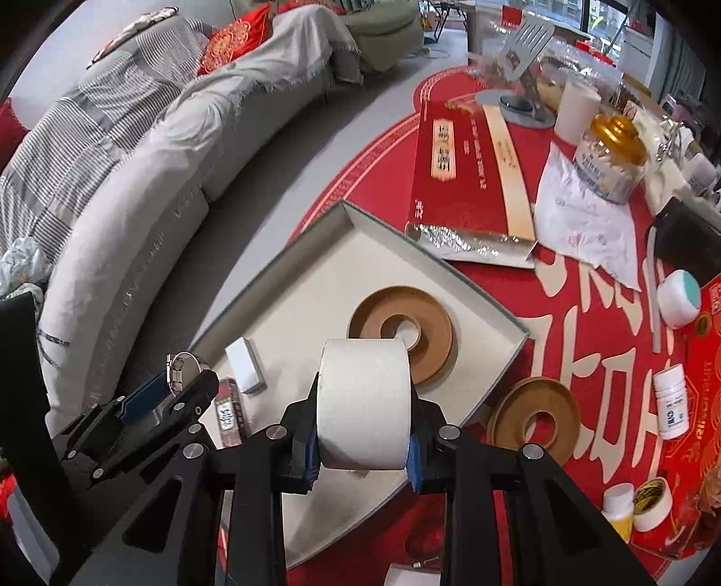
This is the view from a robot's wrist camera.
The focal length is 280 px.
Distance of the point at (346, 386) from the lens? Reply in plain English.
8.2 cm or so.
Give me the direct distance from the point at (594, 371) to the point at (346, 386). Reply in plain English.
The distance is about 23.8 cm.
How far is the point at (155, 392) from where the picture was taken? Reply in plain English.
14.6 cm from the camera.
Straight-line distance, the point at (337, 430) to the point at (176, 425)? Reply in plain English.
Looks like 9.3 cm.
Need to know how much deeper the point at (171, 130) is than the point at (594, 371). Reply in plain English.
37.7 cm farther.
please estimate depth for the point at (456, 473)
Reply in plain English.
The camera is 5.8 cm from the point at (456, 473).
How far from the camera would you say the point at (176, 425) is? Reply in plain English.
Roughly 10.7 cm.
